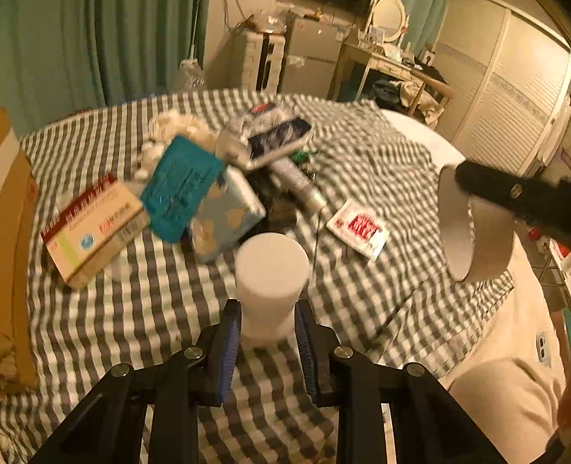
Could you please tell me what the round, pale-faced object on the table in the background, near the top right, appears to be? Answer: A round mirror
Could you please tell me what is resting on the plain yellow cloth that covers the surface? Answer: The cloth is patterned black and white, not plain yellow; assorted small items rest on it.
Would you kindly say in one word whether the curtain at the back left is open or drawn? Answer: Drawn
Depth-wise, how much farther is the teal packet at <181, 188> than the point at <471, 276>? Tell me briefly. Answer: About 3.8 inches.
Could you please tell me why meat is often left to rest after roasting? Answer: So it keeps its juices
